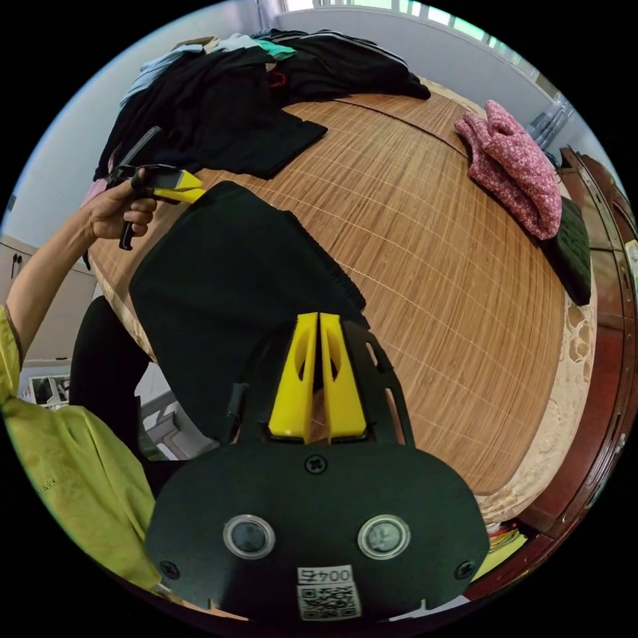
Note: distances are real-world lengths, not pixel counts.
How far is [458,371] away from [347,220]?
276 mm

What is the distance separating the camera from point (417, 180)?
0.246 m

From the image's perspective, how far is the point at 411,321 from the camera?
0.228 metres

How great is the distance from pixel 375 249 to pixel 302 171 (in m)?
0.194

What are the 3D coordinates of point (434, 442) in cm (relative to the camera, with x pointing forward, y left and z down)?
(21.0, -17.2, 17.8)

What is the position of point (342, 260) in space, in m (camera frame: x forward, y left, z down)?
(0.239, -0.031, -0.085)

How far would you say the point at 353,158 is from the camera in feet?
0.834

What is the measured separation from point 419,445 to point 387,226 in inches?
12.76

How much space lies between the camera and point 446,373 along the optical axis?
0.221m

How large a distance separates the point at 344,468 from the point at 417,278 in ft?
0.830

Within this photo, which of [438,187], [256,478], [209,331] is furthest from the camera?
[438,187]

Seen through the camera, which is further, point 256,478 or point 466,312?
point 466,312

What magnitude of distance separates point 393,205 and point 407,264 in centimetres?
10.4

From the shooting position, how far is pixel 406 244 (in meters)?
0.237

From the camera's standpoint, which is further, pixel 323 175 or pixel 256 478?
pixel 323 175

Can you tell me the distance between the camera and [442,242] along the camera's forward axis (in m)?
0.237

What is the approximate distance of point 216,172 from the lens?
0.866ft

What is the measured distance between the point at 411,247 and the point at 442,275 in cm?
6.3

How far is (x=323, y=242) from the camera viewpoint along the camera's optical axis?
0.243m

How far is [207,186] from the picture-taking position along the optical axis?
26.2 centimetres

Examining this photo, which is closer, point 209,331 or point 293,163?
point 209,331

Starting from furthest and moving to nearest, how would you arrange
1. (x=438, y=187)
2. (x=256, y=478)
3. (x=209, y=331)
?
(x=438, y=187) → (x=209, y=331) → (x=256, y=478)

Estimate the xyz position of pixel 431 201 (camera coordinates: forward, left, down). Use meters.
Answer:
(0.242, -0.194, -0.211)
